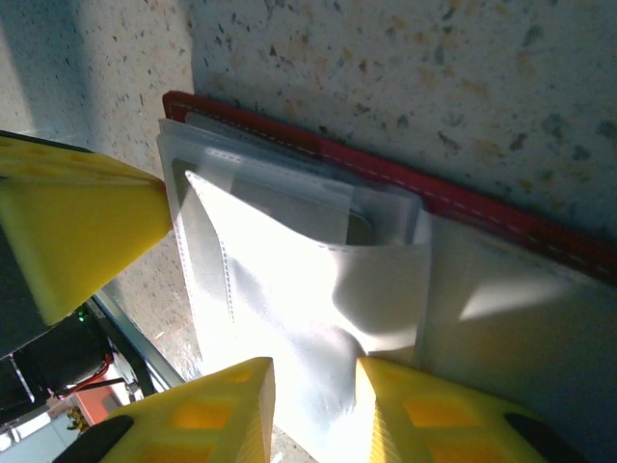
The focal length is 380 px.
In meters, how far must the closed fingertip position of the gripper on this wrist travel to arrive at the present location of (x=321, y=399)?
0.021

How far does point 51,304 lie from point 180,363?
0.561ft

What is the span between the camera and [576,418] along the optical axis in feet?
0.202

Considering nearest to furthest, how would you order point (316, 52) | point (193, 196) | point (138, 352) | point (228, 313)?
1. point (316, 52)
2. point (193, 196)
3. point (228, 313)
4. point (138, 352)

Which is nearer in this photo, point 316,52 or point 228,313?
point 316,52

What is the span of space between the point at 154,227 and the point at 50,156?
3.8 cm

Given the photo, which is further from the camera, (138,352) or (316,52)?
(138,352)

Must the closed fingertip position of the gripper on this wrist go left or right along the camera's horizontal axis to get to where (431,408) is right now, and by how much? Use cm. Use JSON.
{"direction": "right", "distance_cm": 2.1}

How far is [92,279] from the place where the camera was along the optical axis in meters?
0.092

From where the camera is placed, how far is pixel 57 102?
0.697 ft

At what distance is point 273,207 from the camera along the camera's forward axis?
0.281 ft

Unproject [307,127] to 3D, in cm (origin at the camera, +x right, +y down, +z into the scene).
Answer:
(-0.1, -2.4, 8.3)

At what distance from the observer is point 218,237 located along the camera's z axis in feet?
0.355

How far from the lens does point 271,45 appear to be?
8.1 cm

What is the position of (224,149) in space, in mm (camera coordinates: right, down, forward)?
(-20, -20, 89)

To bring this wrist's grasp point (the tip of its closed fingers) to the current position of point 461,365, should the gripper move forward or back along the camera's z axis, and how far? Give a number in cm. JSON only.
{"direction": "back", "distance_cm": 2.0}

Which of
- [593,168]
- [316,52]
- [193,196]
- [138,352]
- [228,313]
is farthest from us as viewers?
[138,352]

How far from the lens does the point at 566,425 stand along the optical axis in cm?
6.4

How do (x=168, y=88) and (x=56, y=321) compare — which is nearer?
(x=56, y=321)

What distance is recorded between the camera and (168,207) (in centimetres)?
10.9

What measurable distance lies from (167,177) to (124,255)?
0.079 ft

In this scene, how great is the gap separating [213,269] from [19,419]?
348 mm

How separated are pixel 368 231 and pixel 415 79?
2.8 centimetres

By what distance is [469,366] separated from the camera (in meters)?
0.072

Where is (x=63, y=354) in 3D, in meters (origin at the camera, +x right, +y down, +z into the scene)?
(-0.235, 0.113, 0.356)

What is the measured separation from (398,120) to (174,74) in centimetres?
7.9

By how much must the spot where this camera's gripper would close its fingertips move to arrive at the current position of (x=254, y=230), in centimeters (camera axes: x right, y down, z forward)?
(-1.5, -3.6, 0.1)
